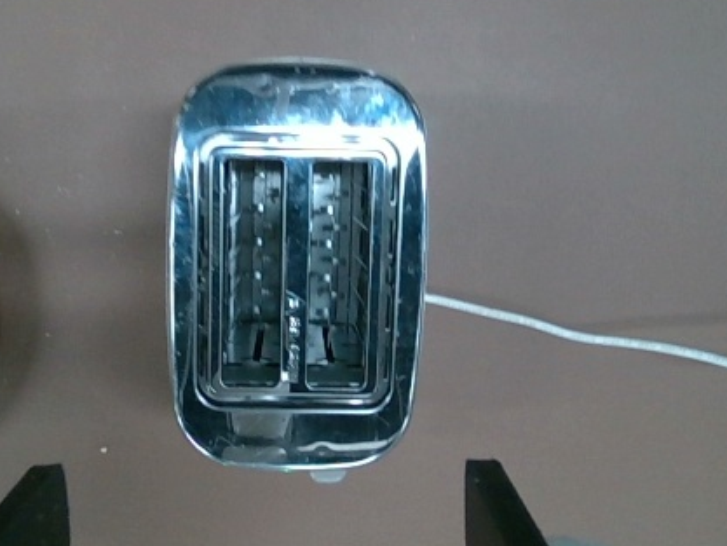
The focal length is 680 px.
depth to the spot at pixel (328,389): 41.9 cm.
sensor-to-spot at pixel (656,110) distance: 59.2 cm.
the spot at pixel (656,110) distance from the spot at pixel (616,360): 22.1 cm.
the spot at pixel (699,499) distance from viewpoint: 65.4 cm.
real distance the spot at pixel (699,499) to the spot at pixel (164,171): 56.6 cm.
